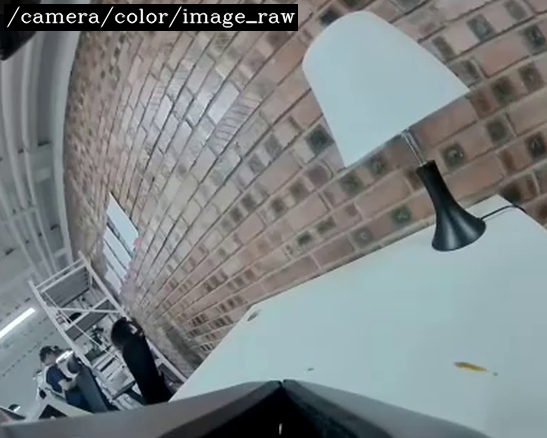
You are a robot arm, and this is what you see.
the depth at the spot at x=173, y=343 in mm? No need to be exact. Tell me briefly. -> About 1506 mm from the camera.
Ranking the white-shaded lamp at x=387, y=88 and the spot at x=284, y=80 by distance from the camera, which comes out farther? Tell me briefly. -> Probably the spot at x=284, y=80.
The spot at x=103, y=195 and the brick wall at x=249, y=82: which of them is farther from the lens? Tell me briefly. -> My answer is the spot at x=103, y=195.
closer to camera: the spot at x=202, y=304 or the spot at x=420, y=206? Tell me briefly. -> The spot at x=420, y=206, I think.
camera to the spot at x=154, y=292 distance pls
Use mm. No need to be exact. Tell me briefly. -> That's 1249 mm.
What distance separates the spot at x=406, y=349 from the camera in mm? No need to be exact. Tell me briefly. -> Looks like 180 mm.
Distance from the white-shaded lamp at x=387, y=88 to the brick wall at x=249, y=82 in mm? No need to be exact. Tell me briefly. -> roughly 389 mm
